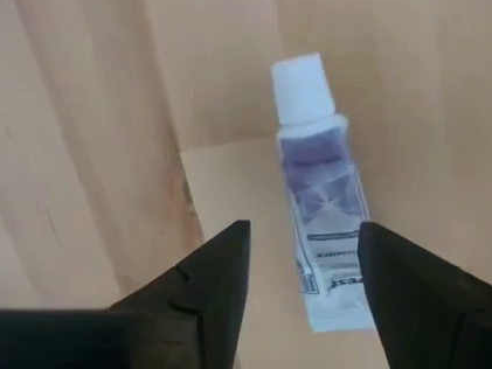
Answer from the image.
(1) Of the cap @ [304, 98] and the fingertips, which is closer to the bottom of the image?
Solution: The fingertips are nearer the bottom of the image than the cap @ [304, 98].
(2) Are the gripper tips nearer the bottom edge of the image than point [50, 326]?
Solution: No.
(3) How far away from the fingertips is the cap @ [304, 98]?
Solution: The gap is 4.0 centimetres.
